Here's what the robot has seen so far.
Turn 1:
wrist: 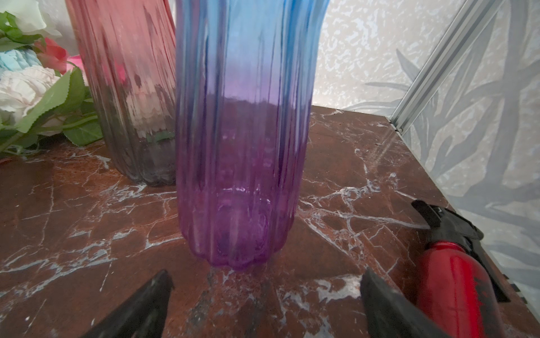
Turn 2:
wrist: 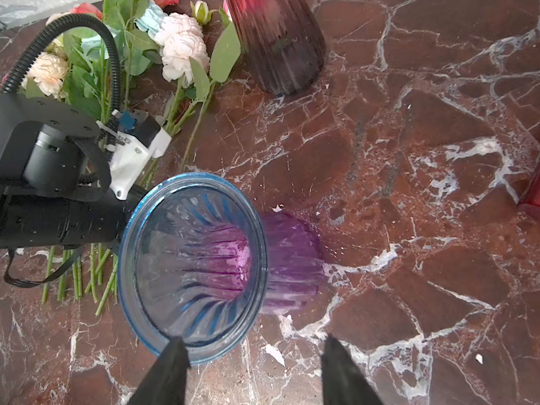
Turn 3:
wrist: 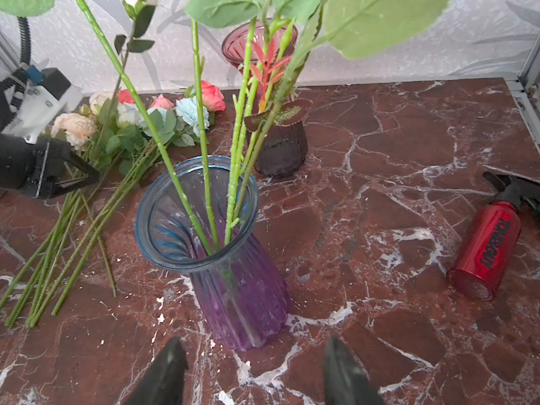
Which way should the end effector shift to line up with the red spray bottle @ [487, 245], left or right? right
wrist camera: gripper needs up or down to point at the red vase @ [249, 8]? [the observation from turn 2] up
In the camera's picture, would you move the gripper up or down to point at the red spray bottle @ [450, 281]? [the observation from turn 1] down
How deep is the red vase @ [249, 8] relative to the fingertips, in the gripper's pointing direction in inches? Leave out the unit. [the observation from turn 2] 10.6
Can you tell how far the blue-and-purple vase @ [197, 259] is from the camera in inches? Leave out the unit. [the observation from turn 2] 9.2
